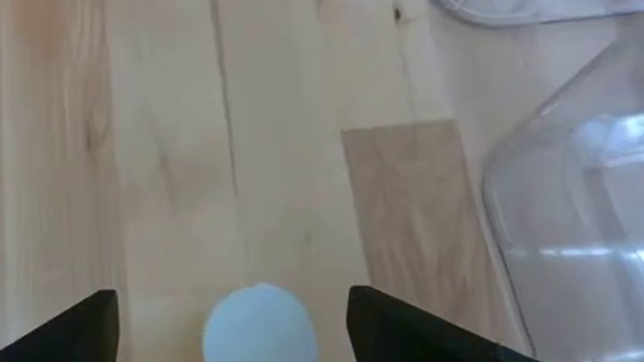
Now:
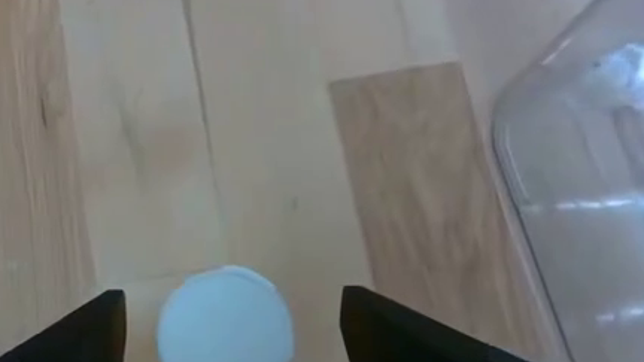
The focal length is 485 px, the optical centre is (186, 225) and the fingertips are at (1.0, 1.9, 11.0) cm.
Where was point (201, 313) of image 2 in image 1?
[242, 319]
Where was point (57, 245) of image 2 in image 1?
[95, 257]
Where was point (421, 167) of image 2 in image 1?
[419, 209]
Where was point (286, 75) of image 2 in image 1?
[304, 122]
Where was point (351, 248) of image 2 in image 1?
[356, 273]
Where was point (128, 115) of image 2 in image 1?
[165, 150]
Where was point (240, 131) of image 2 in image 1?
[262, 170]
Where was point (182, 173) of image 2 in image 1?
[210, 203]
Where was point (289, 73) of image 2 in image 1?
[307, 121]
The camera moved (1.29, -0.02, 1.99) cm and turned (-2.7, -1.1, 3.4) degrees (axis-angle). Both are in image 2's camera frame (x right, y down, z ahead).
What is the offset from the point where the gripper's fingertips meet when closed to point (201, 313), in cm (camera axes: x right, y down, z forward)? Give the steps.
Match in image 1: (242, 319)
Lens distortion: small
Without the rotation = (242, 319) rotated by (2.7, 1.1, -3.4) degrees = (256, 292)
Shift in x = 256 - 201 = 55 px
Pixels from centre = 256 - 186 = 70 px
Depth = (focal length * move right - pixels from centre * move ahead) / shift = (485 * 1.29 - 70 * 1.99) / 55 = (625.65 - 139.3) / 55 = 486.35 / 55 = 8.8 cm
Right of the camera = (x - centre x) * depth / focal length = (201 - 186) * 8.8 / 485 = 0.3 cm
Down from the camera = (y - centre y) * depth / focal length = (313 - 225) * 8.8 / 485 = 1.6 cm
Offset = (right, down, depth) - fingertips = (0.3, 1.6, 8.8) - (1.0, 1.9, 11.0) = (-0.7, -0.3, -2.2) cm
Between the fingers? maybe
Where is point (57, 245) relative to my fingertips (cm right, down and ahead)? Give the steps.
Match in image 1: (95, 257)
Lens distortion: small
Without the rotation = (95, 257) rotated by (2.7, 1.1, -3.4) degrees = (106, 239)
Shift in x = 106 - 57 = 49 px
Pixels from centre = 106 - 186 = -80 px
Depth = (focal length * move right - pixels from centre * move ahead) / shift = (485 * 1.29 - (-80) * 1.99) / 49 = (625.65 - (-159.2)) / 49 = 784.85 / 49 = 16.0 cm
Right of the camera = (x - centre x) * depth / focal length = (57 - 186) * 16.0 / 485 = -4.3 cm
Down from the camera = (y - centre y) * depth / focal length = (245 - 225) * 16.0 / 485 = 0.7 cm
Offset = (right, down, depth) - fingertips = (-4.3, 0.7, 16.0) - (1.0, 1.9, 11.0) = (-5.3, -1.2, 5.0) cm
Between the fingers? no
